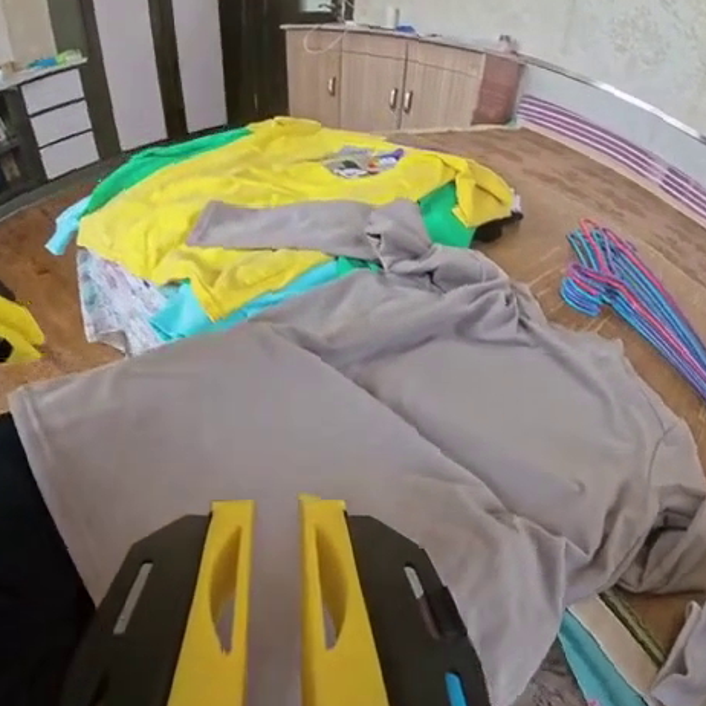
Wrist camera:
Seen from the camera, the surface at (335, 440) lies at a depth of 0.35 m.
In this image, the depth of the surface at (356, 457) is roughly 0.34 m.
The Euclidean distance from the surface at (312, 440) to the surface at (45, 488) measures 0.21 m.
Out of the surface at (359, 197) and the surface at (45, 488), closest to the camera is the surface at (45, 488).
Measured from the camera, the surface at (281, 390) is 0.38 m away.
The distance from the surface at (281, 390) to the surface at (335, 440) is 0.07 m.
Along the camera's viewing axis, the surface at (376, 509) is 0.30 m out.
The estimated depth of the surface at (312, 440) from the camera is 0.35 m.
